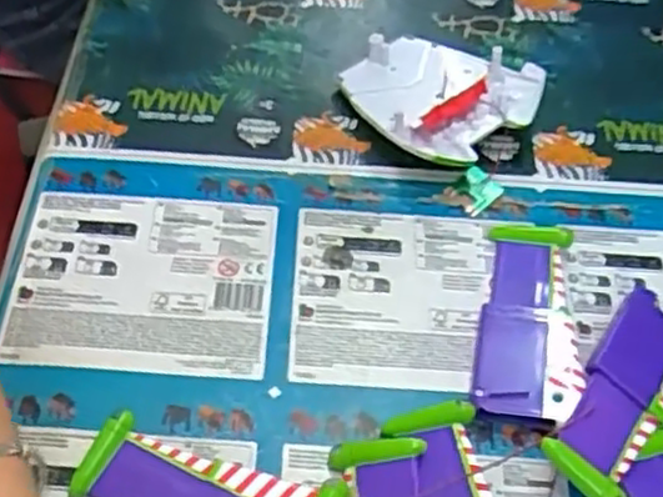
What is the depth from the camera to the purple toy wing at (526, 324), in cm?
43.4
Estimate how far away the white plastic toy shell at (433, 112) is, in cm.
51.6
